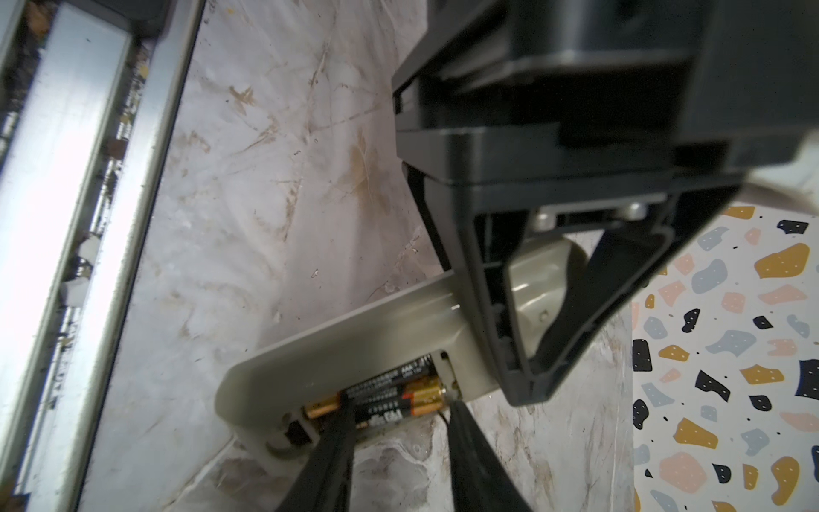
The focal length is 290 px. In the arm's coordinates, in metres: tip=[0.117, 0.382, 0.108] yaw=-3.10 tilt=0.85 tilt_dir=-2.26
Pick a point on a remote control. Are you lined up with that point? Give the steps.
Remote control: at (354, 346)
Going straight down, the gripper lands at: (397, 416)
Offset right in the image ≈ -0.015 m
Offset up in the image ≈ 0.023 m
Image right, in the arm's axes = (cos(yaw), sin(yaw)) = (cos(-3.10), sin(-3.10)) = (-0.999, -0.042)
Image up, in the arm's axes = (-sin(yaw), cos(yaw)) = (0.042, -0.999)
Move = offset right × image right + offset up × image up = -0.015 × (-0.999, -0.042) + 0.023 × (0.042, -0.999) = (0.016, -0.022) m
Target = tip + move = (0.117, 0.382) + (0.016, -0.022) = (0.133, 0.360) m
Distance to move = √(0.016² + (-0.022)²) = 0.027 m
Lined up (within 0.02 m)? 0.027 ≥ 0.02, so no
